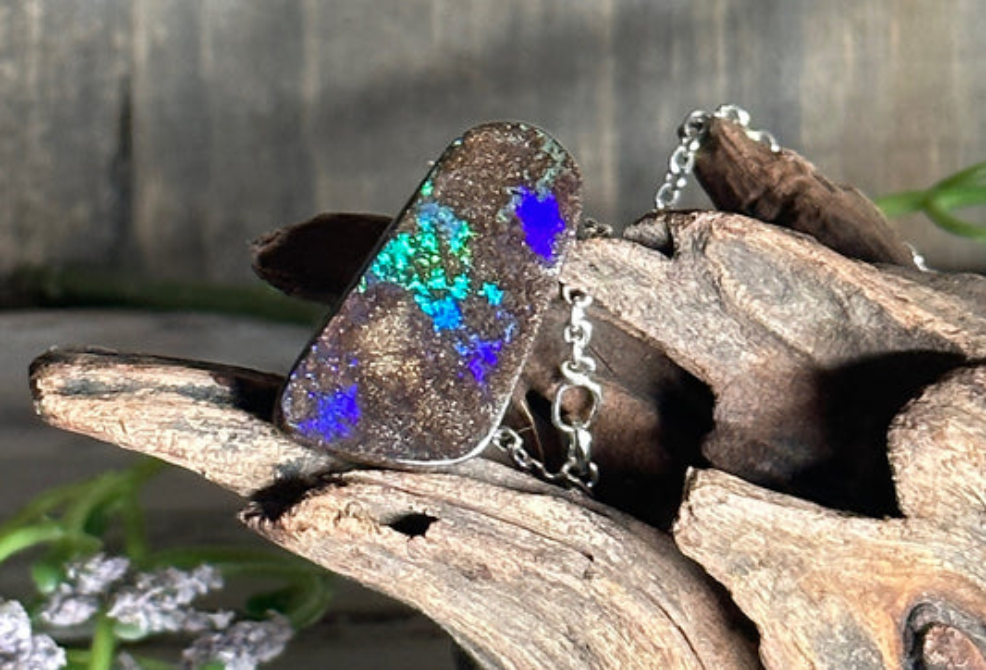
need width of the boulder opal pendant
Answer in cm. Leave out the unit.
1.2
How long is the boulder opal pendant, as best you can tell (cm)? Leave out the unit.
2.5
What depth does the camera see the boulder opal pendant at (cm)? Leave out the unit.
12.3
